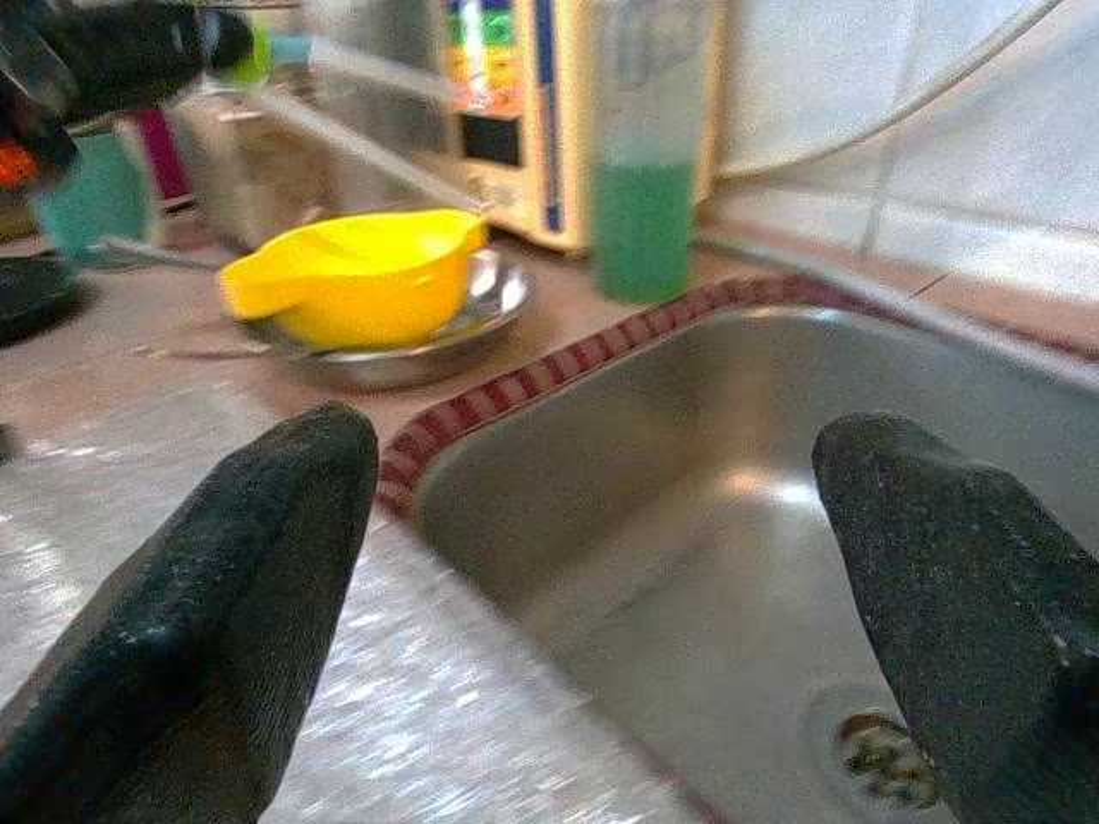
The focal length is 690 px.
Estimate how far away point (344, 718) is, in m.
0.160
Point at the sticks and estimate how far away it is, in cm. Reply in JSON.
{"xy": [378, 66], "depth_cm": 44.9}
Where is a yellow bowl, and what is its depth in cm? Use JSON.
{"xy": [358, 277], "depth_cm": 31.4}
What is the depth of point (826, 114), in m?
0.471
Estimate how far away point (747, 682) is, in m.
0.382
